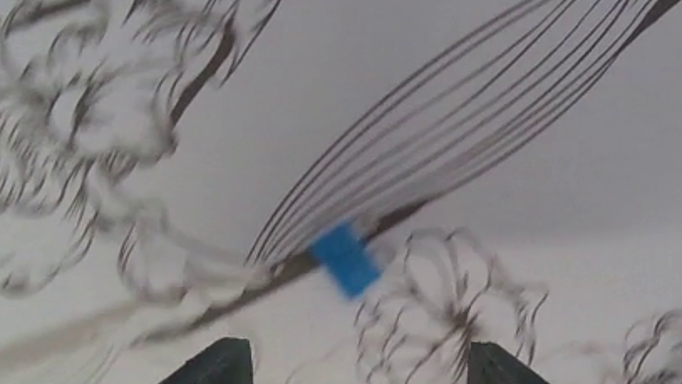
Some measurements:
Along the approach direction, how far must the gripper still advance to reach the small blue fuse at column 339, row 249? No need to be exact. Answer: approximately 41 mm
